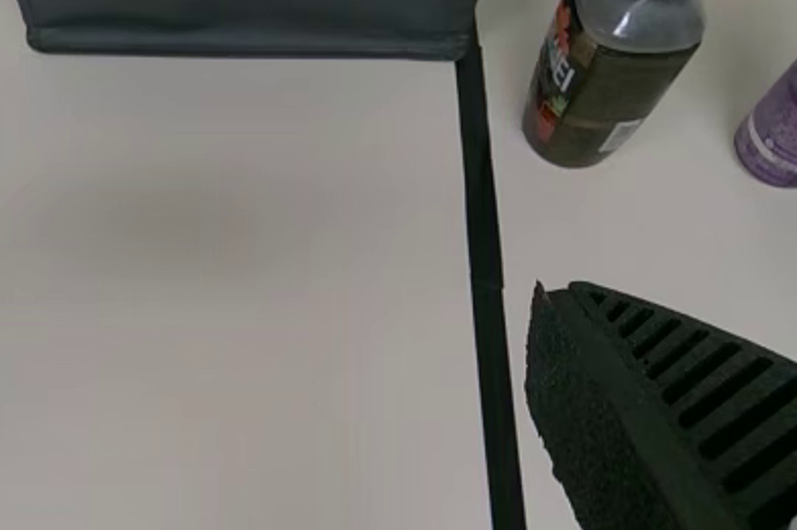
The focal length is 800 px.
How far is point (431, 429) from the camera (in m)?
0.439
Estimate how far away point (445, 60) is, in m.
0.548
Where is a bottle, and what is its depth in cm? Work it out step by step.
Pixel: (624, 33)
Edges: (557, 8), (685, 60)
Size in pixels = sqrt((685 - 557)**2 + (60 - 8)**2) = 138 px
Real size ~ 7.2 cm
Depth = focal length * real size / size in pixels = 800 * 7.2 / 138 = 41.7 cm
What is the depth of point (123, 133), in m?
0.517
